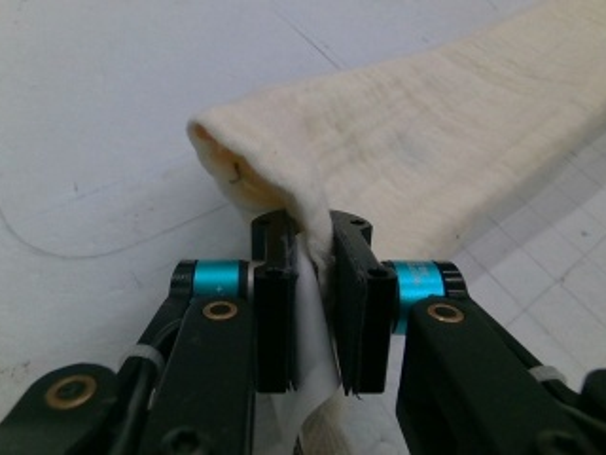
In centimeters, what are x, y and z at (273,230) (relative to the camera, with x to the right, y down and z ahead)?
(-0.7, 0.1, 9.3)

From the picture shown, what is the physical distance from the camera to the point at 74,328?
0.102 m

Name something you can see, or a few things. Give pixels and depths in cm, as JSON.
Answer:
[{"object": "cloth", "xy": [451, 133], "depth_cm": 16.4}]

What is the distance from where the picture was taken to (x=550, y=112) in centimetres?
17.6

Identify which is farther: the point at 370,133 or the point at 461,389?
the point at 370,133

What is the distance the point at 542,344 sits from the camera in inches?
5.13

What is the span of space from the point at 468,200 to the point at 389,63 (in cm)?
7.0

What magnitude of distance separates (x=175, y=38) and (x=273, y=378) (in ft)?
0.515

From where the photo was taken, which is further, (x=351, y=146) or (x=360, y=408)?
(x=351, y=146)

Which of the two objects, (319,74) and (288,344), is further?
(319,74)

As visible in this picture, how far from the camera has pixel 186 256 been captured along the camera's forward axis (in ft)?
0.394

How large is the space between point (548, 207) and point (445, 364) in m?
0.128

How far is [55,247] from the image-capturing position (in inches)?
4.43

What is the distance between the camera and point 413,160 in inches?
5.95

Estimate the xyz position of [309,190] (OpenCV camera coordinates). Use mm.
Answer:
(1, -9, 100)

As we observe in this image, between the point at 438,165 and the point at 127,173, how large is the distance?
108 millimetres

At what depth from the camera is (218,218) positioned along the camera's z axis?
125 mm

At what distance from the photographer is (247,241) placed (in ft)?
0.373
